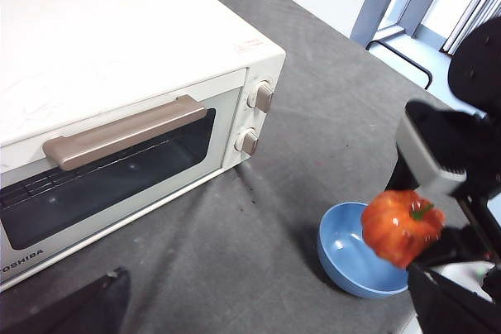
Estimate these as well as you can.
Which side of the orange pumpkin seen at (401, 221) are the gripper jaws on in the image, right or left?
A: right
B: left
B
Need to move the gripper away from the blue bowl seen at (348, 260) — which way sideways should it go?
A: left
B: right
A
Choose farther or closer: relative to the camera, which way must the blue bowl seen at (348, 260) move to reach the orange pumpkin seen at (401, 221)?
A: closer
B: farther
A
